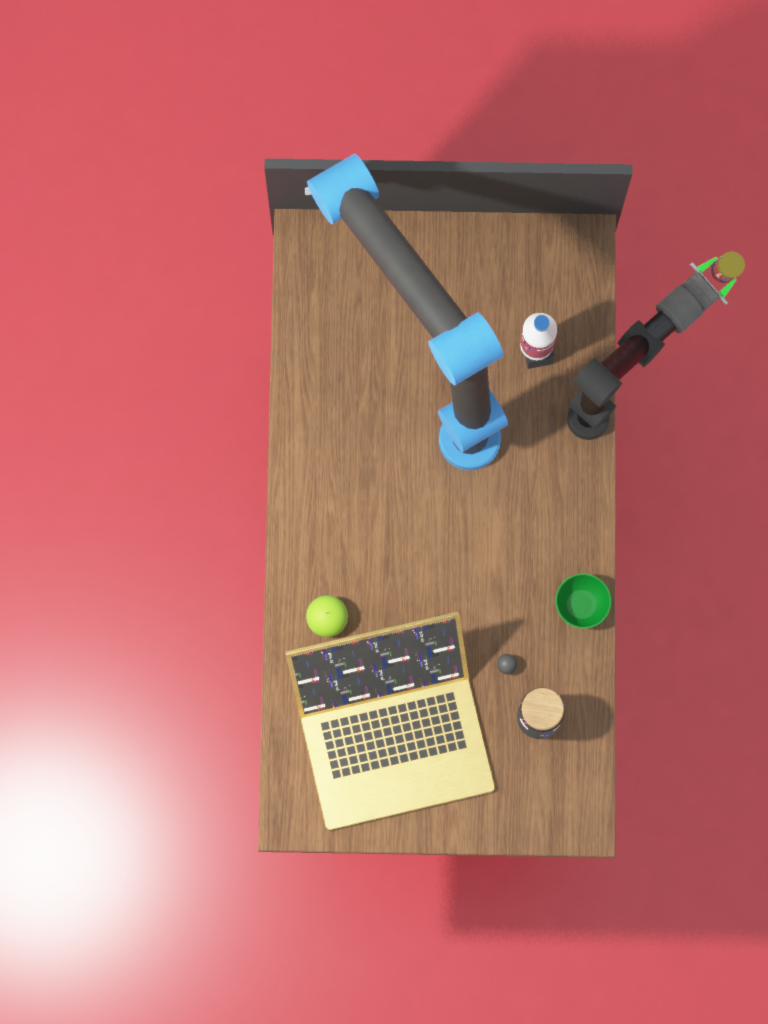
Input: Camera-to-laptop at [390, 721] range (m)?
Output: Roughly 5.26 m from the viewpoint.
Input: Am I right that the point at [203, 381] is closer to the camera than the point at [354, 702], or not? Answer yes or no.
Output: No.
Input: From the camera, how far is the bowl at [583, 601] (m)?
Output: It's about 5.31 m away.
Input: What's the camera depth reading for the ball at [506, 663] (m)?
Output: It's roughly 5.25 m from the lens.
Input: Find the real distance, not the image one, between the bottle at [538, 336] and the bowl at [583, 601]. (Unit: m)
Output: I get 0.53 m.
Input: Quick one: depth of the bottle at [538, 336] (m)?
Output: Close to 5.21 m.
